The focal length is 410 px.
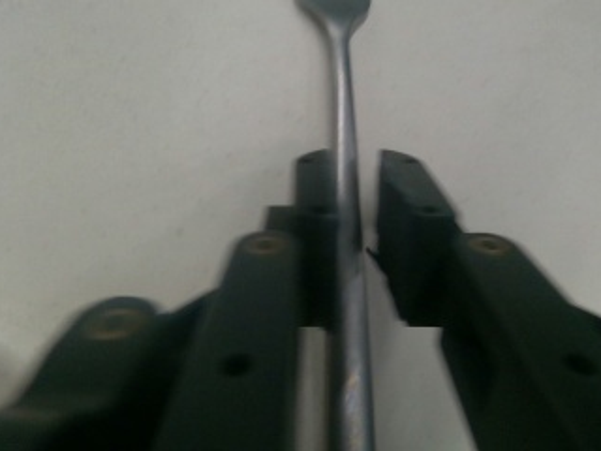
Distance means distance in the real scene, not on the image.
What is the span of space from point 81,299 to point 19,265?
0.053 ft

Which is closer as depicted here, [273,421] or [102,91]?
[273,421]

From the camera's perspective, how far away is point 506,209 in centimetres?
12.4

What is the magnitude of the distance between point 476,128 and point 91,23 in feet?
0.369

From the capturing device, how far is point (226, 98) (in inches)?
4.43

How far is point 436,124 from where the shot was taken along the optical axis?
0.122 metres

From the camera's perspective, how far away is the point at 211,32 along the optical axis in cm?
11.3

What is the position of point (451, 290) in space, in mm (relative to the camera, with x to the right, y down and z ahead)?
(29, 12, 77)

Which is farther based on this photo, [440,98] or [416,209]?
[440,98]

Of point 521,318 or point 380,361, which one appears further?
point 380,361

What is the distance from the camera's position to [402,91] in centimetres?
12.1

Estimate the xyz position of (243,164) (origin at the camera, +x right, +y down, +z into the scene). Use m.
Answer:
(-0.015, -0.016, 0.111)

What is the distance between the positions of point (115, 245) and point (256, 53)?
6.4 cm

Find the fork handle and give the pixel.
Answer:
[348, 233]

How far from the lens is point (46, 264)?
0.333 feet

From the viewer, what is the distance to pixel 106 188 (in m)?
0.105

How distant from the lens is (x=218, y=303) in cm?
6.6

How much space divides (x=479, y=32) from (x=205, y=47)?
0.283ft
